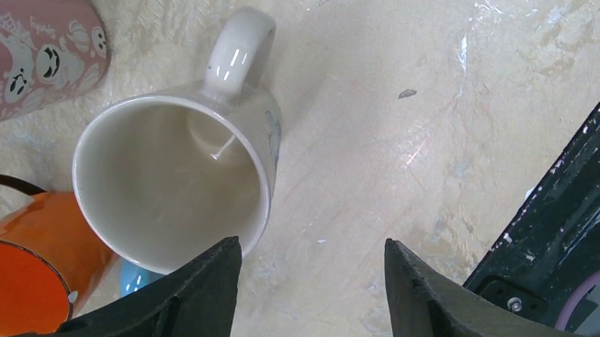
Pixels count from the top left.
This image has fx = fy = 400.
Input: For a person standing where the camera is and facing the same way, which hand, right or left, is nearer to the orange mug located at (19, 274)?
Output: Left.
Input: Is it false or true that the pink mug located at (22, 45) lies on the side of the white mug located at (182, 196) opposite the left?
Output: False.
Input: From the camera's viewpoint, on which side of the white mug located at (182, 196) is the orange mug located at (19, 274) located: left or right?
Output: Left.
Input: Assuming x increases rightward, does the pink mug located at (22, 45) have a larger x-coordinate than the image's centre pixel?
Output: No.
